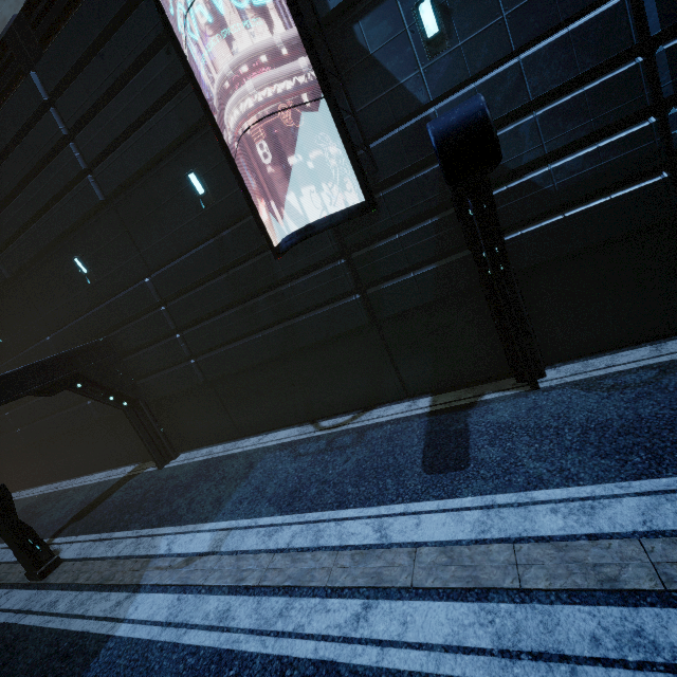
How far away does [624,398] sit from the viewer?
18.7ft

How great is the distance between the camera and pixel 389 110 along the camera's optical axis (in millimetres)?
6914

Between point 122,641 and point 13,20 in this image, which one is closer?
point 122,641

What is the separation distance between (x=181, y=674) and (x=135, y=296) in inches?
370

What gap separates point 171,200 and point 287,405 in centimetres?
665

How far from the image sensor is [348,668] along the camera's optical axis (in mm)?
3668

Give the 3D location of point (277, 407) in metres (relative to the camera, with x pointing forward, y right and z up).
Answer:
(10.55, -1.90, -2.16)

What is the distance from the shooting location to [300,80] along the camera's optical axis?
7250 mm

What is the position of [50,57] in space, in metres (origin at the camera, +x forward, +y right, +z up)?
(8.70, -7.41, 7.22)

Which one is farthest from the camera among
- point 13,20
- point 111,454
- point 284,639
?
point 111,454

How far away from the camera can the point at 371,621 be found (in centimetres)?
402

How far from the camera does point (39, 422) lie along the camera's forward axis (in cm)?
1490

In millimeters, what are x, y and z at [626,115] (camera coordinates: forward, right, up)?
(5680, 4837, 3736)

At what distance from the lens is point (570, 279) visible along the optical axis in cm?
691

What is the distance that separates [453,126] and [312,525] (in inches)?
247

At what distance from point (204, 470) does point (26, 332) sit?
971 centimetres

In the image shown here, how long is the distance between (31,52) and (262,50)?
7.27 m

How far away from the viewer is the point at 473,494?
5.14 metres

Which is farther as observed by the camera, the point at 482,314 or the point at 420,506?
the point at 482,314

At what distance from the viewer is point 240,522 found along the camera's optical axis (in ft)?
23.0

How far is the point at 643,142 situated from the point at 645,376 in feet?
13.1

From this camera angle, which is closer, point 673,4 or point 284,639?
point 284,639

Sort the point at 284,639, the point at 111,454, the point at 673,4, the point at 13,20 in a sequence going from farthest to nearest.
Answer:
the point at 111,454 > the point at 13,20 > the point at 673,4 > the point at 284,639
